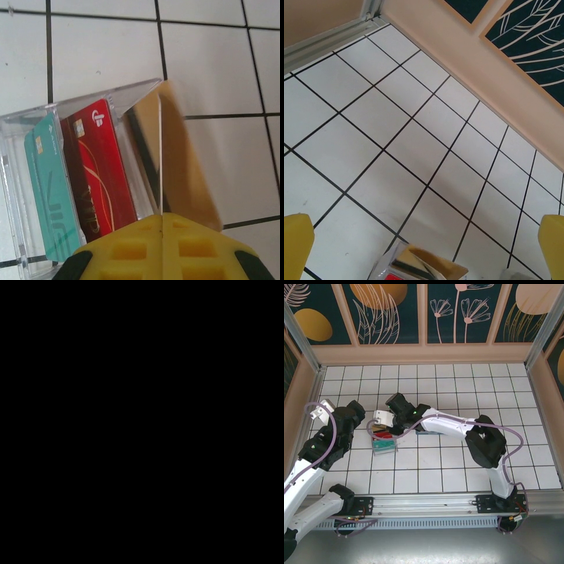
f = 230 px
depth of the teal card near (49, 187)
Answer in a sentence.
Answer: The camera sees the teal card near (49, 187) at a depth of 14.8 centimeters.
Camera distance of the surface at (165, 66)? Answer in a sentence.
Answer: In this image, the depth of the surface at (165, 66) is roughly 21.6 centimeters.
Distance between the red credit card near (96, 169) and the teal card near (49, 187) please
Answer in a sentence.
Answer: The real-world distance between the red credit card near (96, 169) and the teal card near (49, 187) is approximately 3.4 centimeters.
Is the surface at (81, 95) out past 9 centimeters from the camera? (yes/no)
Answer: Yes.
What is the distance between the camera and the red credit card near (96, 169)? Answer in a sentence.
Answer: Relative to the camera, the red credit card near (96, 169) sits at a depth of 14.0 centimeters.
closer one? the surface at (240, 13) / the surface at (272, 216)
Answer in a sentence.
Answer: Of the surface at (240, 13) and the surface at (272, 216), the shallower in depth is the surface at (272, 216).
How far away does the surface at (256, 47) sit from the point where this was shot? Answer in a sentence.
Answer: In camera coordinates, the surface at (256, 47) has a depth of 23.8 centimeters.
